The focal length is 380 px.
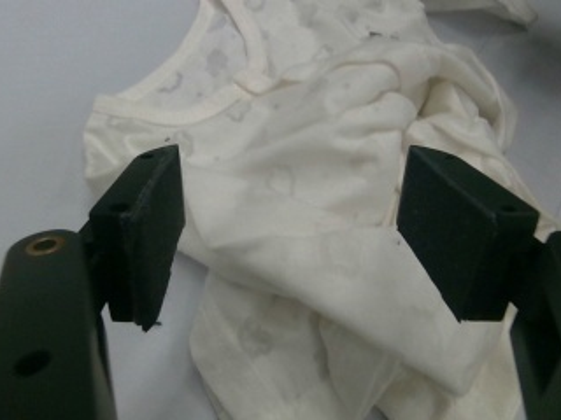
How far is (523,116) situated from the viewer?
0.863 ft

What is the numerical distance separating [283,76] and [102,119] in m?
0.104

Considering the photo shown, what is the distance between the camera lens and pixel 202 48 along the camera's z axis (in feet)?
0.770

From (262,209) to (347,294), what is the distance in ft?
0.158

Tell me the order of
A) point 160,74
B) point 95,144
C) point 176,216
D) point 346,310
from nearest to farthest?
point 176,216
point 346,310
point 95,144
point 160,74

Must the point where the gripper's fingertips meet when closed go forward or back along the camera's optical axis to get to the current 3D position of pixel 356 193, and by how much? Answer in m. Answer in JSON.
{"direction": "forward", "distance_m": 0.053}

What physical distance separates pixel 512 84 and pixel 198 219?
0.249m

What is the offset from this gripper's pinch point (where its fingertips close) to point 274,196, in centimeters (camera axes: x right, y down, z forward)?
(-0.4, -0.1, 5.2)

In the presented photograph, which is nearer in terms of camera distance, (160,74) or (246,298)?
(246,298)

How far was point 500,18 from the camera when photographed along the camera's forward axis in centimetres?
30.8

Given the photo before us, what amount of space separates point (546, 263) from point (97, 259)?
0.088m

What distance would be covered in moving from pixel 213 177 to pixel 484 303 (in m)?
0.118

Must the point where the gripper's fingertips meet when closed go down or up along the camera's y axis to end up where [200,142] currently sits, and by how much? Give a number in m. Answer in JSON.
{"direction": "up", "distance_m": 0.031}

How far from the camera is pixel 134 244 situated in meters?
0.076

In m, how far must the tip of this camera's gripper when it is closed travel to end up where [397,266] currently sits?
0.061

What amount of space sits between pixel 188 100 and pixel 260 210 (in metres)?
0.097

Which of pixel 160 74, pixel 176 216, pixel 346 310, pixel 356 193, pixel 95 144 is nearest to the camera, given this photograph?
pixel 176 216

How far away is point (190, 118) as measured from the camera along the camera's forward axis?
0.690 feet

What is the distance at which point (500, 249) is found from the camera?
79 mm

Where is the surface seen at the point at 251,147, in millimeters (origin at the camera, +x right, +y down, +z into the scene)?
(-15, -31, 191)

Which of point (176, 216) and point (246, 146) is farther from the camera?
point (246, 146)

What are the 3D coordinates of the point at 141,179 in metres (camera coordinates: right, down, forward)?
(-0.033, -0.007, 0.089)

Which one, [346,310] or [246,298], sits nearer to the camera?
[346,310]

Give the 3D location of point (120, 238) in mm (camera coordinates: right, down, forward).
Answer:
(-32, 6, 74)

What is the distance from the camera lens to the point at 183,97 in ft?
0.708

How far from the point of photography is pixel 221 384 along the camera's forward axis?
15.6 centimetres

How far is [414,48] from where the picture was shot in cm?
18.7
